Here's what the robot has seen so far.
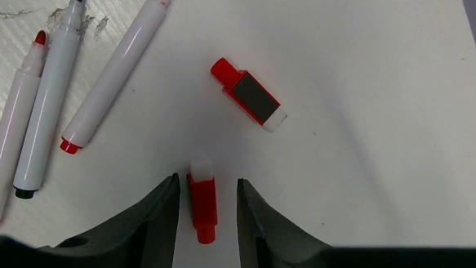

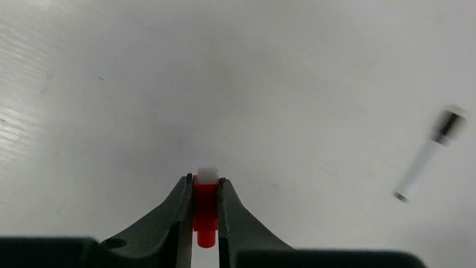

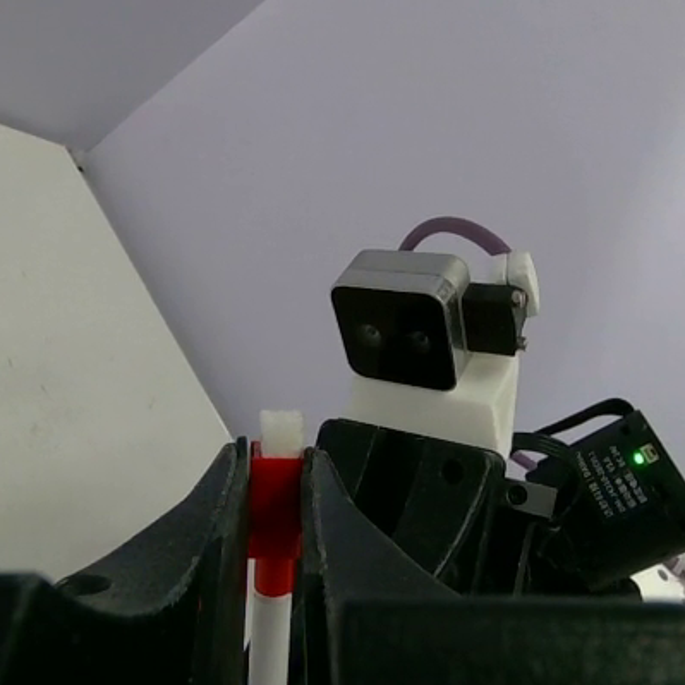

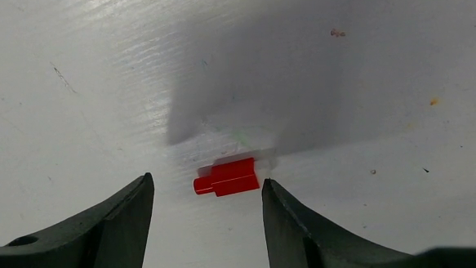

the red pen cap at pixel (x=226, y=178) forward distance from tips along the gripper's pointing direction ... 1.1 cm
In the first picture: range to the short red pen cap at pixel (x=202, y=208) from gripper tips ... 1.1 cm
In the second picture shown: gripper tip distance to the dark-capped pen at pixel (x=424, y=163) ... 29.0 cm
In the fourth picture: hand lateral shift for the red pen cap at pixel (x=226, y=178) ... Right 0.9 cm
